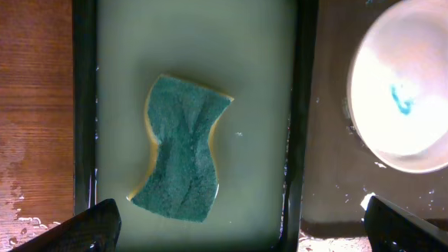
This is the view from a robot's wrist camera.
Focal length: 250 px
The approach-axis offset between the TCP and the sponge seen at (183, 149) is 0.116 m.
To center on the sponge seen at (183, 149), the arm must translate left.
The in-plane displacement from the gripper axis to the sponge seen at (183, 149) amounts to 0.054 m to the left and 0.045 m down.
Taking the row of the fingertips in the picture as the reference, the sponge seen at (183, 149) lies above it.
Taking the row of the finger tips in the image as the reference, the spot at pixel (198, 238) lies below it.
